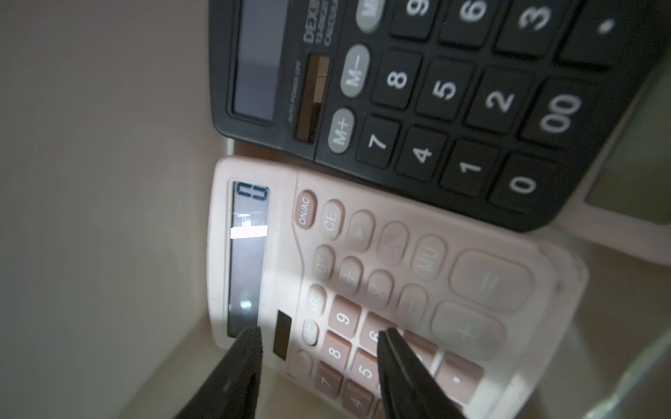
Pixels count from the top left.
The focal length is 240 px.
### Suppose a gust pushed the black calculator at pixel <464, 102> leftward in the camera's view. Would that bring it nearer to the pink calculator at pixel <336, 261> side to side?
yes

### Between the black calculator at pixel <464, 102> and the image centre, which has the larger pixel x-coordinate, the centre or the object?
the object

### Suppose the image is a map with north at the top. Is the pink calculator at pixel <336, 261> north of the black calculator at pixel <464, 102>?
no

